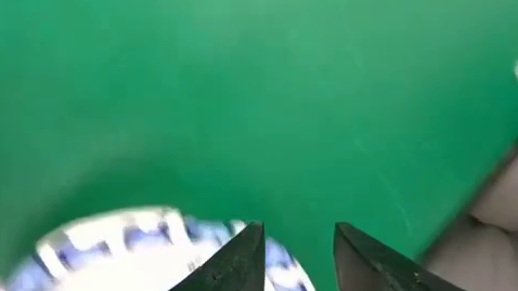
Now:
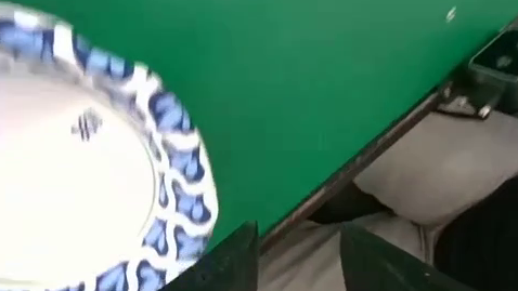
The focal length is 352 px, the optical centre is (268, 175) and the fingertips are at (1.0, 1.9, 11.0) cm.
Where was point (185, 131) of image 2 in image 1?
[288, 267]
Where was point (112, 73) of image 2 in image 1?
[219, 239]
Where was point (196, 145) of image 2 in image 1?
[300, 277]
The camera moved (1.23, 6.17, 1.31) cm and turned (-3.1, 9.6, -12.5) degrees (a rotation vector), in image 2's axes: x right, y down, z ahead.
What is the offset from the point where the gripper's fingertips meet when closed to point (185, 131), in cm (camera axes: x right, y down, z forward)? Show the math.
Match in image 1: (288, 267)
Lens distortion: small
With the camera's turn undone = (288, 267) rotated by (3.1, -9.6, 12.5) degrees = (211, 243)
Shift in y = 243 - 131 = 112 px
Pixels from centre = 243 - 175 = 68 px
Depth = (focal length * move down - pixels from centre * move ahead) / shift = (352 * 6.17 - 68 * 1.31) / 112 = (2171.84 - 89.08) / 112 = 2082.76 / 112 = 18.6 cm
Right of the camera = (x - centre x) * depth / focal length = (185 - 268) * 18.6 / 352 = -4.4 cm
Down from the camera = (y - centre y) * depth / focal length = (131 - 175) * 18.6 / 352 = -2.3 cm
From the fingertips = (right, down, depth) - fingertips = (-4.4, -2.3, 18.6) - (1.0, 1.9, 11.0) = (-5.4, -4.2, 7.6) cm
Between the fingers? no
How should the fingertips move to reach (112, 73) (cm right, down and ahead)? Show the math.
Match in image 1: (219, 239)
Lens distortion: small
With the camera's turn undone = (219, 239) rotated by (3.1, -9.6, 12.5) degrees = (147, 203)
Shift in y = 203 - 73 = 130 px
Pixels from centre = 203 - 175 = 28 px
Depth = (focal length * move down - pixels from centre * move ahead) / shift = (352 * 6.17 - 28 * 1.31) / 130 = (2171.84 - 36.68) / 130 = 2135.16 / 130 = 16.4 cm
Right of the camera = (x - centre x) * depth / focal length = (112 - 268) * 16.4 / 352 = -7.3 cm
Down from the camera = (y - centre y) * depth / focal length = (73 - 175) * 16.4 / 352 = -4.8 cm
From the fingertips = (right, down, depth) - fingertips = (-7.3, -4.8, 16.4) - (1.0, 1.9, 11.0) = (-8.3, -6.7, 5.4) cm
Between the fingers? no
